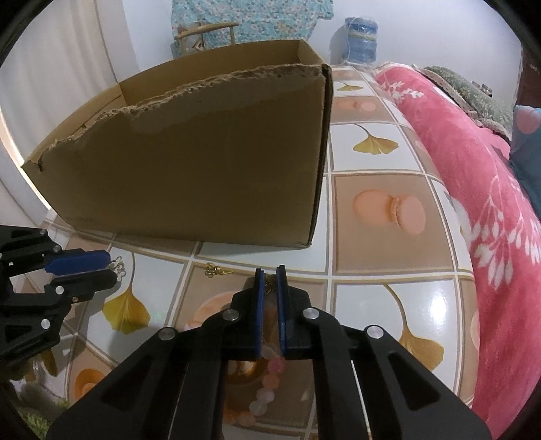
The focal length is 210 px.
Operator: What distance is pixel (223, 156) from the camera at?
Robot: approximately 83 mm
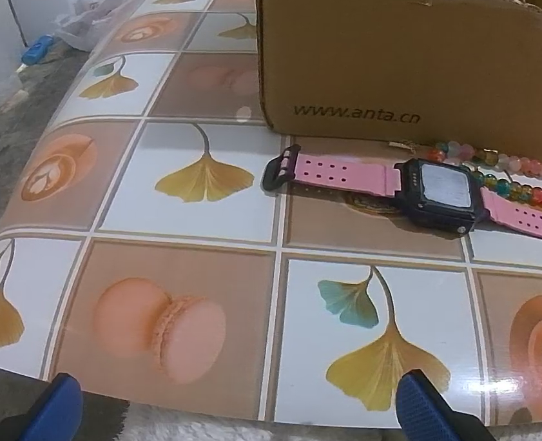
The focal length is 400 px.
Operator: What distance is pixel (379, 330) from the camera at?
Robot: approximately 176 mm
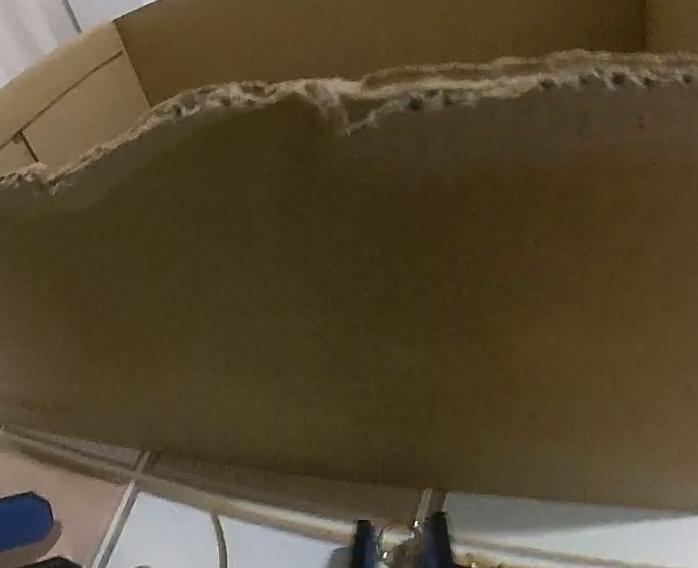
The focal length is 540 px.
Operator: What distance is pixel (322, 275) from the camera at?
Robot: approximately 83 mm
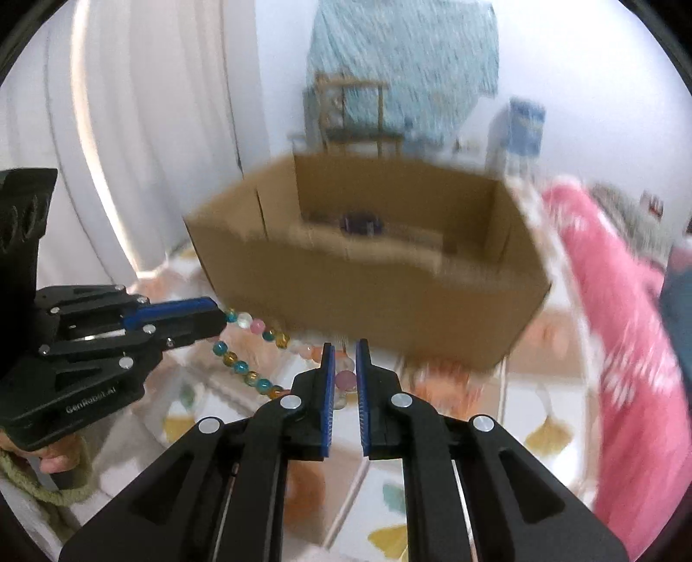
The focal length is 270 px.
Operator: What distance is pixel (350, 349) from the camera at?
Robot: approximately 230 mm
